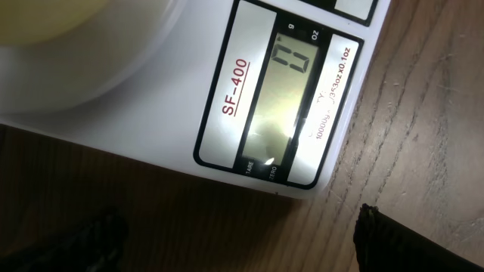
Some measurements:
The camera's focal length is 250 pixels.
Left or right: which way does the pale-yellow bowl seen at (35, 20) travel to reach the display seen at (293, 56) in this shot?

right

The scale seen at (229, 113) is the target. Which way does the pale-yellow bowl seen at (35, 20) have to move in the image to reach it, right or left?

right

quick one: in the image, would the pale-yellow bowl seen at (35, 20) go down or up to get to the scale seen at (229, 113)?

down

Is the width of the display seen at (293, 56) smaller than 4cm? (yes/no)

yes

